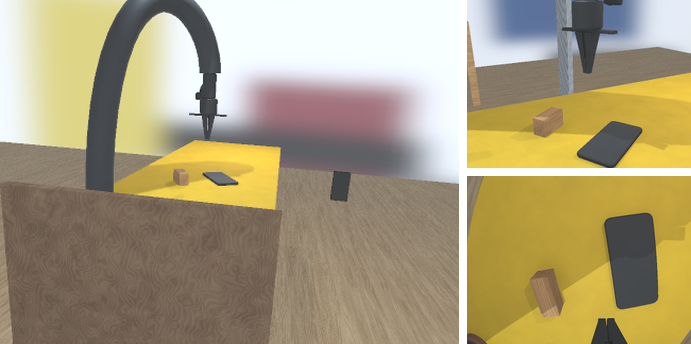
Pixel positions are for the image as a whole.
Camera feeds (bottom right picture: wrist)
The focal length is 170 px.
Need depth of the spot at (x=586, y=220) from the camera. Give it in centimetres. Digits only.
25.8
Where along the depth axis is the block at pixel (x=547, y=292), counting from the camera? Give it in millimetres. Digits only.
255
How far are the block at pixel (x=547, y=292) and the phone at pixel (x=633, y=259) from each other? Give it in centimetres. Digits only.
14.3
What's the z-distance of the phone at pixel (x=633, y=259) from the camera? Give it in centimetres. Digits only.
26.0
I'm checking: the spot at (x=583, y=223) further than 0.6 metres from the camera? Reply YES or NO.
NO
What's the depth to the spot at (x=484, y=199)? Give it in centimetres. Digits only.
26.2
